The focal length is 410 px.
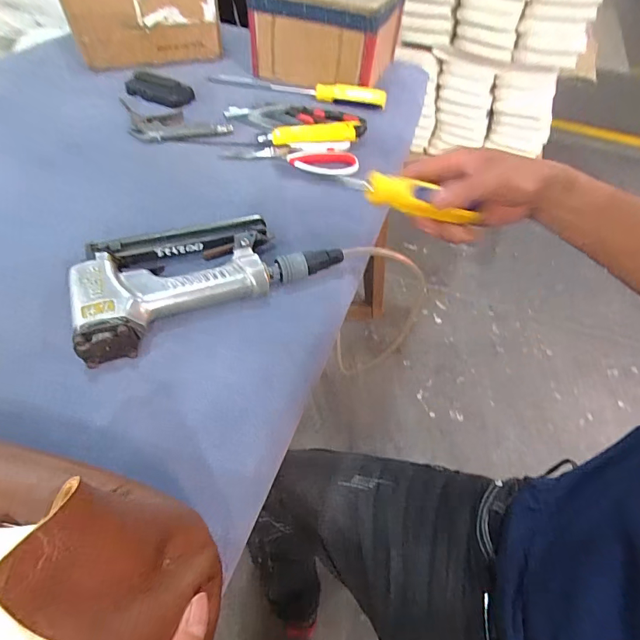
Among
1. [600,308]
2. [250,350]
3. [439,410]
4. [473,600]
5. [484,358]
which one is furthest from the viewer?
[600,308]

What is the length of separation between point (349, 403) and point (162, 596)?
37.97 inches

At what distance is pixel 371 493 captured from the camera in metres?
0.503

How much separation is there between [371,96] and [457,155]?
350 mm

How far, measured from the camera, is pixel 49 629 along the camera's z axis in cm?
14.6

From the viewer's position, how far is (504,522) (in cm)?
43.8

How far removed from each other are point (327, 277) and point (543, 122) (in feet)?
5.256

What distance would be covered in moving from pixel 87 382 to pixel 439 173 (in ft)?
1.139

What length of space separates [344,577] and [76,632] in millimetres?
399

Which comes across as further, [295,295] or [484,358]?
[484,358]

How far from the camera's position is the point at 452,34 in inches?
55.49

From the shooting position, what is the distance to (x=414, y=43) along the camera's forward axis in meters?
1.426

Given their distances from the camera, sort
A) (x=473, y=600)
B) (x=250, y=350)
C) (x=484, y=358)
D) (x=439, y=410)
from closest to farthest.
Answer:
(x=250, y=350) < (x=473, y=600) < (x=439, y=410) < (x=484, y=358)

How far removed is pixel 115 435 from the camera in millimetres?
305

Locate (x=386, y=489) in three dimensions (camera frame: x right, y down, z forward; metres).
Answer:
(0.082, 0.208, 0.504)

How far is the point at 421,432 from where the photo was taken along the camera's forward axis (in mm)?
1120

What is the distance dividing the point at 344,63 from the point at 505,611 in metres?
0.798

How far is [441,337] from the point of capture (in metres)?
1.335

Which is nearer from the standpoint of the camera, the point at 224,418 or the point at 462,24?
the point at 224,418

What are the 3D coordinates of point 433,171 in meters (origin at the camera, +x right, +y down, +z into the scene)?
(0.100, -0.131, 0.362)

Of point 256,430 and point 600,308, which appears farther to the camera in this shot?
point 600,308

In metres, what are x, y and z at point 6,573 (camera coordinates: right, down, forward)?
(-0.109, 0.088, 0.142)

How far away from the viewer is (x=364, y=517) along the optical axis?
49.6cm
